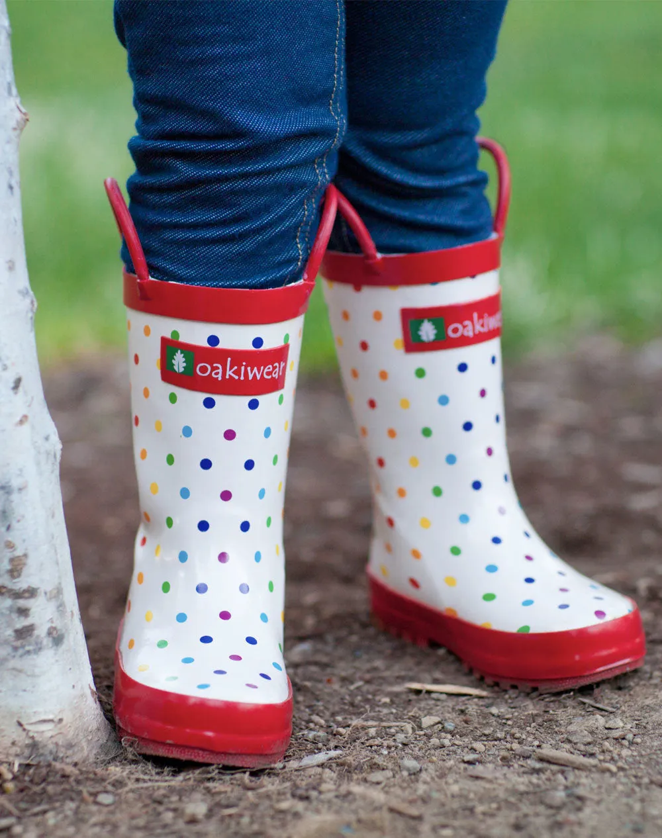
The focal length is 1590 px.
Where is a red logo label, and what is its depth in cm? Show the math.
Pixel: (223, 368)
Edges: (161, 363), (285, 371)
Span in the image = √((285 − 161)² + (371 − 363)²) = 124 px
True span ≈ 6.8 cm
Distance = focal length × true span ÷ span in the image = 1590 × 6.8 ÷ 124 = 87.2 cm
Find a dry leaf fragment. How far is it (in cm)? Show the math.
Pixel: (447, 689)
Edges: (405, 684), (488, 693)
Span in the image = √((488 − 405)² + (693 − 684)²) = 83 px
True span ≈ 5.1 cm
Distance = focal length × true span ÷ span in the image = 1590 × 5.1 ÷ 83 = 97.7 cm
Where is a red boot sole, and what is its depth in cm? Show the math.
Pixel: (516, 649)
Edges: (375, 618), (639, 664)
Span in the image = √((639 − 375)² + (664 − 618)²) = 268 px
True span ≈ 16.0 cm
Distance = focal length × true span ÷ span in the image = 1590 × 16.0 ÷ 268 = 94.9 cm
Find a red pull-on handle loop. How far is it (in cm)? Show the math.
Pixel: (128, 233)
Edges: (109, 178), (147, 296)
Span in the image = √((147 − 109)² + (296 − 178)²) = 124 px
True span ≈ 6.7 cm
Distance = focal length × true span ÷ span in the image = 1590 × 6.7 ÷ 124 = 85.9 cm
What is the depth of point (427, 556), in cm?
99.5
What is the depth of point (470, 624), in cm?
97.6
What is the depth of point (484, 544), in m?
0.977
